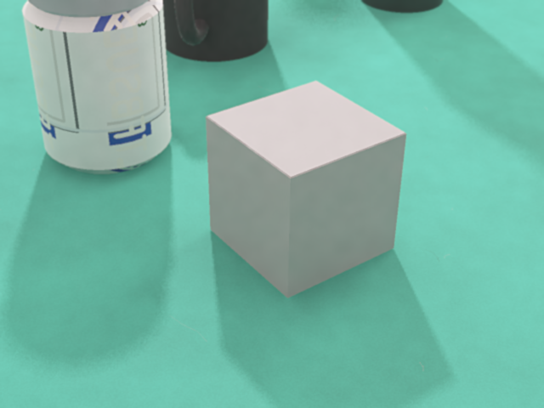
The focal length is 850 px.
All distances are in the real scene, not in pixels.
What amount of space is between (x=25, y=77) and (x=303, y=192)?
250mm

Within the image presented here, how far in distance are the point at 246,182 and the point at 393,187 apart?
0.06 metres

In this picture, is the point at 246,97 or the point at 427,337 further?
the point at 246,97

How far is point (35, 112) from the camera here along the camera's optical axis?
1.504ft

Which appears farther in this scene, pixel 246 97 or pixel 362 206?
pixel 246 97

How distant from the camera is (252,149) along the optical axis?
1.043 feet

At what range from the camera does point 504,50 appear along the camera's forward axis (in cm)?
53.1

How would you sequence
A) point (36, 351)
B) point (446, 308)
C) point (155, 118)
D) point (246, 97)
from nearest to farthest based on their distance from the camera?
1. point (36, 351)
2. point (446, 308)
3. point (155, 118)
4. point (246, 97)

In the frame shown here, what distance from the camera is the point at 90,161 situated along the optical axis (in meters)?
0.40

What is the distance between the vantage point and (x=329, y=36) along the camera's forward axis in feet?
1.80

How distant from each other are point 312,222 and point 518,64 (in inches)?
9.97

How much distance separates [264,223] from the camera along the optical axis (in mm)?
328

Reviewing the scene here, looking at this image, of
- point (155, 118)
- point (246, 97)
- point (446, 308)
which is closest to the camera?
point (446, 308)

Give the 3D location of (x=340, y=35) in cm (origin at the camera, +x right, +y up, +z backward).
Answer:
(4.4, 10.9, -54.9)

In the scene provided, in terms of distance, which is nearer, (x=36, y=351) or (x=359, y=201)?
(x=36, y=351)

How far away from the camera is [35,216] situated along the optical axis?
0.38m

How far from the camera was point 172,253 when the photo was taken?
0.36m

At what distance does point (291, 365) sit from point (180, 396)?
0.135 ft

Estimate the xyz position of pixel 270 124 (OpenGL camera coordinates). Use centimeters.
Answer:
(-0.1, 3.1, -33.4)

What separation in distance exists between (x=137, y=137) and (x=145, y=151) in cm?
1.0

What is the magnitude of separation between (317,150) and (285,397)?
0.09 metres

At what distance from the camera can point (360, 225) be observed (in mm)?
339

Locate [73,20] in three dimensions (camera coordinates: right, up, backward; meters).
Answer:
(-0.084, 0.078, -0.362)
